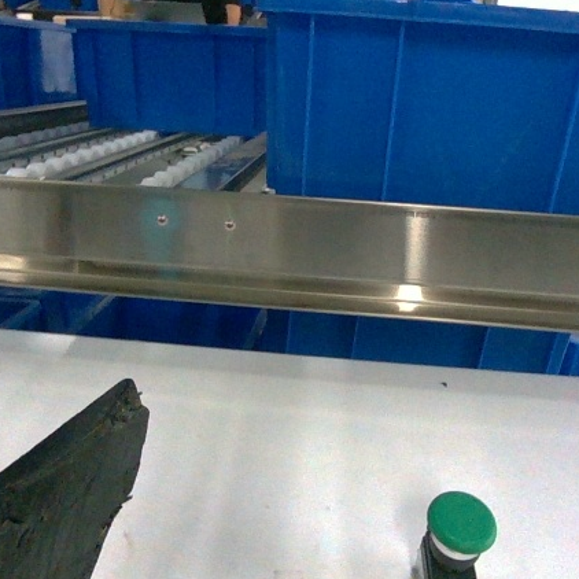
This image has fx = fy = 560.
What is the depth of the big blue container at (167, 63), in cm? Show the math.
Real size: about 16.4 cm
Endpoints: (164, 130), (170, 23)
Apparent size = sqrt((170 - 164)^2 + (130 - 23)^2) = 107 px
Distance = focal length * real size / apparent size = 560 * 16.4 / 107 = 85.8 cm
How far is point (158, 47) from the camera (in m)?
0.867
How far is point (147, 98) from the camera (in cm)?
90.3
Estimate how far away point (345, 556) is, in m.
0.363
